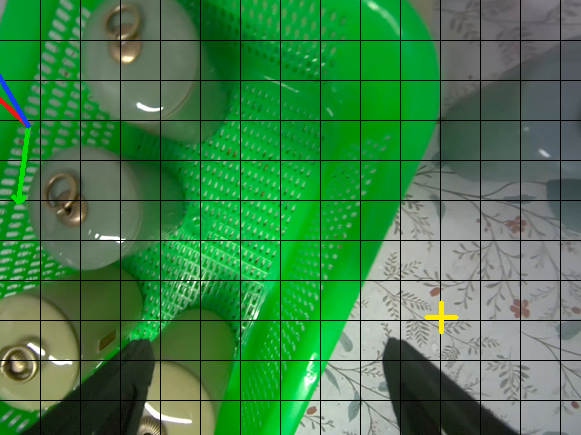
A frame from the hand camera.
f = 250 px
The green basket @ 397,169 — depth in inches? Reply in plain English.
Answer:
6.2 inches.
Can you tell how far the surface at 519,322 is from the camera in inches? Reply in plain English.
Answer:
The camera is 10.6 inches from the surface at 519,322.
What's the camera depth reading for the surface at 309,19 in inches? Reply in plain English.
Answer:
That's 6.7 inches.
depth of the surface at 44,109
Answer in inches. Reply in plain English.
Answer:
Roughly 6.5 inches from the viewpoint.
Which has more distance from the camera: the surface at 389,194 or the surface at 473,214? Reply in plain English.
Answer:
The more distant is the surface at 473,214.
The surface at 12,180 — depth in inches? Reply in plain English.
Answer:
I'd estimate 6.6 inches.
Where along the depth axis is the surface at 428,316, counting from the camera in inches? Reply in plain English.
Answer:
The surface at 428,316 sits about 10.5 inches away.
